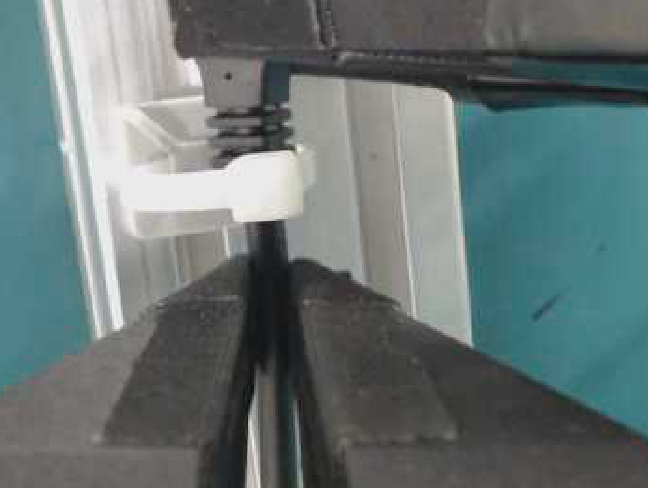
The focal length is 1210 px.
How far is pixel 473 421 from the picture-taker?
0.09 meters

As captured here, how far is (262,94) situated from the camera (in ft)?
0.51

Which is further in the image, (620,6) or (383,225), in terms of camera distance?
(383,225)

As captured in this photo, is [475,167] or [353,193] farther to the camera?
[475,167]

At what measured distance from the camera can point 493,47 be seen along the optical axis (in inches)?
4.05

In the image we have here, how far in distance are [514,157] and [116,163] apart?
0.09m

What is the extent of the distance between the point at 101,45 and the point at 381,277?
5.8 centimetres

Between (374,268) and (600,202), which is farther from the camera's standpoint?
(600,202)

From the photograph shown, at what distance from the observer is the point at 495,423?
0.09 metres

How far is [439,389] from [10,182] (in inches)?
4.59

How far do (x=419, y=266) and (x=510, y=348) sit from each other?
0.05 metres

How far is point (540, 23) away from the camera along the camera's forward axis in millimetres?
99

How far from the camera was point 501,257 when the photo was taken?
9.15 inches

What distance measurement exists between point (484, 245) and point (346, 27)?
0.350 ft

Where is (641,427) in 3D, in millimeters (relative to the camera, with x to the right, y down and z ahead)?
(65, 38, 252)

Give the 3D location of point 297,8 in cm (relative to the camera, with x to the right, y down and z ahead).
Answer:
(-0.3, -2.7, 14.1)

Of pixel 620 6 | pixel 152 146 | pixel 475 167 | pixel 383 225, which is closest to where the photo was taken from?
pixel 620 6

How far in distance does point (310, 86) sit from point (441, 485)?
111 millimetres

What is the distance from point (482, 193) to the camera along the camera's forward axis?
0.23m

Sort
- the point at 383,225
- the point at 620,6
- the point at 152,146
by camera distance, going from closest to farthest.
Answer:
the point at 620,6 < the point at 152,146 < the point at 383,225

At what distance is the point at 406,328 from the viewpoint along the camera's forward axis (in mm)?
121

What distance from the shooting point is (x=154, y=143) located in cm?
17.1

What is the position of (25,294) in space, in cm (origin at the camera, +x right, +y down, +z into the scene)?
(-5.0, 0.8, 20.2)
